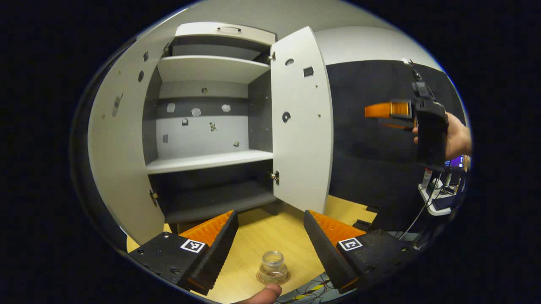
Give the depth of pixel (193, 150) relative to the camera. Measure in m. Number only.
0.580
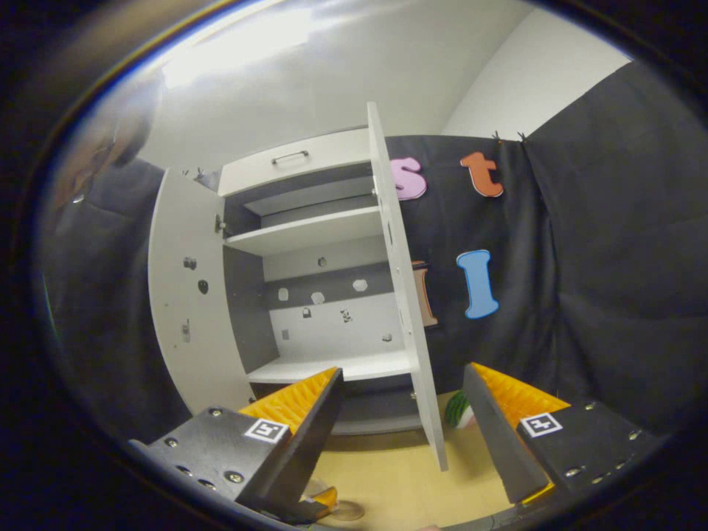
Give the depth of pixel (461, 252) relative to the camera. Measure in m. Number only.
0.915
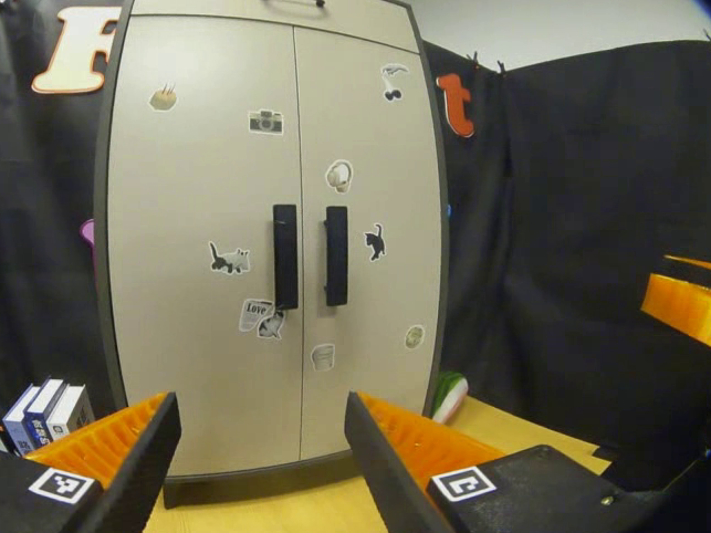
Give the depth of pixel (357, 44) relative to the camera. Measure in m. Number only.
0.482
